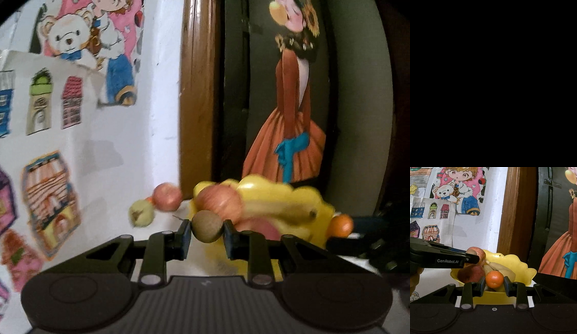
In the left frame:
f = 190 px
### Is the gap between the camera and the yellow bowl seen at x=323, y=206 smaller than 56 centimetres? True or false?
True.

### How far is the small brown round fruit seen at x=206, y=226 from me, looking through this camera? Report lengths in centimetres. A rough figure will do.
14

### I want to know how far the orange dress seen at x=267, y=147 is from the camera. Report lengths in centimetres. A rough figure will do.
75

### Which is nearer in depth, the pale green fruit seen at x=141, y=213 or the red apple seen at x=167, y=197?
pale green fruit

